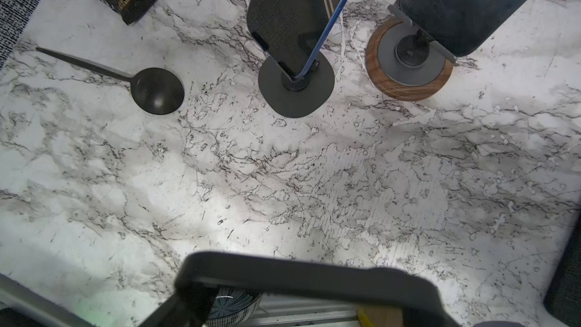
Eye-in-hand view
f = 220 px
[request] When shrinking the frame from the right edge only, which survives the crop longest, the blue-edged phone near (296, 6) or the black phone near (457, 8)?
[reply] the blue-edged phone
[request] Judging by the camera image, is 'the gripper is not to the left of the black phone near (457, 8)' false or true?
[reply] false
